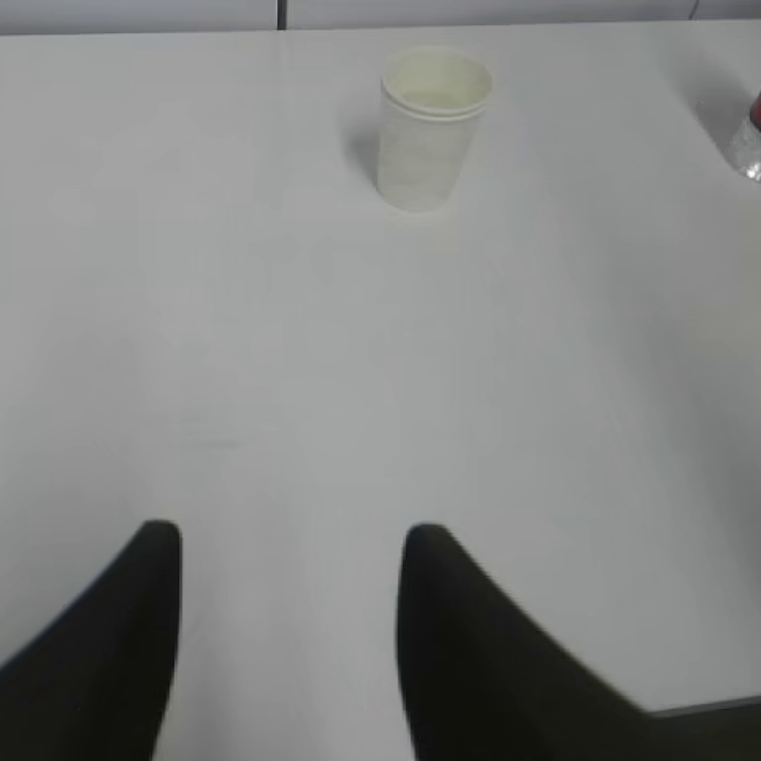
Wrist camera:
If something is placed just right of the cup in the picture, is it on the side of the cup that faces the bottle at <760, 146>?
yes
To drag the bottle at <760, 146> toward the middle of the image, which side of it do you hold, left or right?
left
